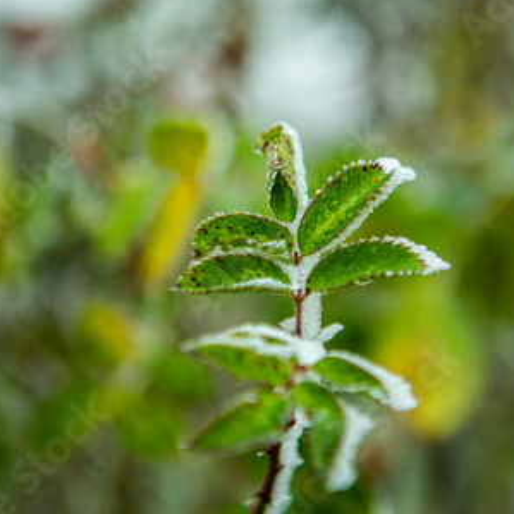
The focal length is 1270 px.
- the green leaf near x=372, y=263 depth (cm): 25
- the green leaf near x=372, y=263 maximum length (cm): 3
